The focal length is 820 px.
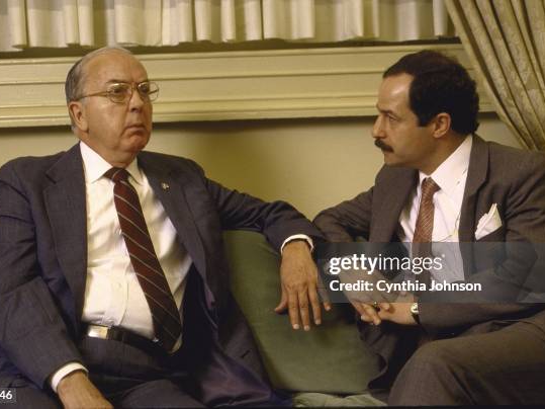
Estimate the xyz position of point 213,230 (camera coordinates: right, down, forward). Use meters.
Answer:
(-0.16, 0.07, 2.28)

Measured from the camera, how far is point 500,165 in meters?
2.19

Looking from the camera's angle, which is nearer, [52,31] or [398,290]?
[398,290]

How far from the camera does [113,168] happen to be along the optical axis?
88.5 inches

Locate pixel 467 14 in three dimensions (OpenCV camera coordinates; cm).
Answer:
(62, -60, 261)

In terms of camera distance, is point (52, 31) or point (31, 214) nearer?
point (31, 214)

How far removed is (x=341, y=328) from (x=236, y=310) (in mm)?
307

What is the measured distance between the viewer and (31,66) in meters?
2.68

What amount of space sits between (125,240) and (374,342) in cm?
74

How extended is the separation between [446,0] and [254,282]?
42.8 inches

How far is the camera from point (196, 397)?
218 centimetres

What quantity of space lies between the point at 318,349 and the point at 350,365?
10cm

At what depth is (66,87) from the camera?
7.51 feet

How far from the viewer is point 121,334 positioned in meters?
2.08

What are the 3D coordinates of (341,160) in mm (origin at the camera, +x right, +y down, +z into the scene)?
(233, -149, 2794)

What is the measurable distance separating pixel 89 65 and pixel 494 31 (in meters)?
1.27

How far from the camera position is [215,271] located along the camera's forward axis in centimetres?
223

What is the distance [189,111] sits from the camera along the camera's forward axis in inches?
105

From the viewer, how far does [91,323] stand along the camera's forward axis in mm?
2084

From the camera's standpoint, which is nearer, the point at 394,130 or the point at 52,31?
the point at 394,130

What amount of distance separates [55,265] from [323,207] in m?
1.04
